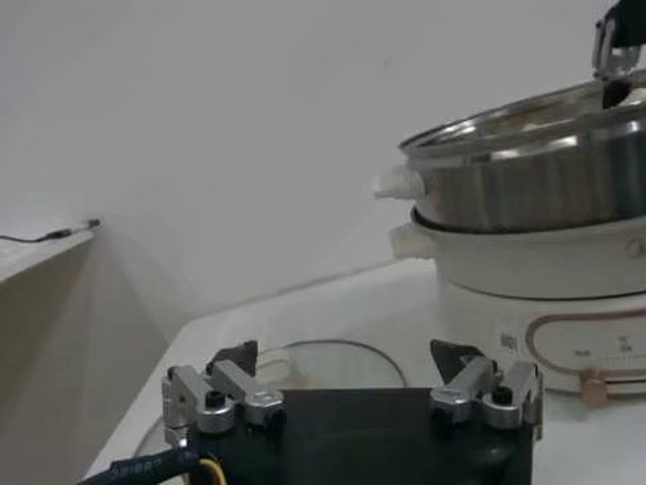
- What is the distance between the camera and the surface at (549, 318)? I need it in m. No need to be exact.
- Approx. 0.31 meters
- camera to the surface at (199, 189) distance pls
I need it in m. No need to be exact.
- Approx. 0.74 meters
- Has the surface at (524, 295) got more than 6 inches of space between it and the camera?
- Yes
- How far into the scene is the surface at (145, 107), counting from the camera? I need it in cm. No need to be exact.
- Approx. 71 centimeters
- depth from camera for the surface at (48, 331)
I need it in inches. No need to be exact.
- Approx. 32 inches
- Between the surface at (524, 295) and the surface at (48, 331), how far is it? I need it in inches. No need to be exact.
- Approx. 33 inches
